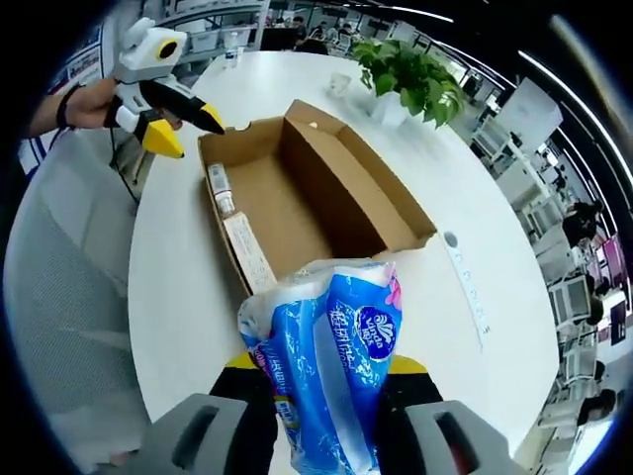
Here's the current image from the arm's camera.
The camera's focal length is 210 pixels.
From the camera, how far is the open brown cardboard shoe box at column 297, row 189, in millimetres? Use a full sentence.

The open brown cardboard shoe box at column 297, row 189 appears at a camera distance of 344 millimetres.

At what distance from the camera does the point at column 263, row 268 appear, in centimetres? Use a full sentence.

From the viewpoint of this photo, the point at column 263, row 268 is 20.8 centimetres away.

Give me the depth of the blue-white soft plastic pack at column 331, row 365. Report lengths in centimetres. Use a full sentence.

The camera sees the blue-white soft plastic pack at column 331, row 365 at a depth of 6.9 centimetres.

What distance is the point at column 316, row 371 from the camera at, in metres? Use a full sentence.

Relative to the camera, the point at column 316, row 371 sits at a depth of 0.069 metres.

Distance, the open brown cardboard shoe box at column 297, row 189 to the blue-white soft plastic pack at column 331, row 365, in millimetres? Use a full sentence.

Going straight from the open brown cardboard shoe box at column 297, row 189 to the blue-white soft plastic pack at column 331, row 365 covers 317 millimetres.

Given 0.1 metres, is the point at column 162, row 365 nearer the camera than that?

no

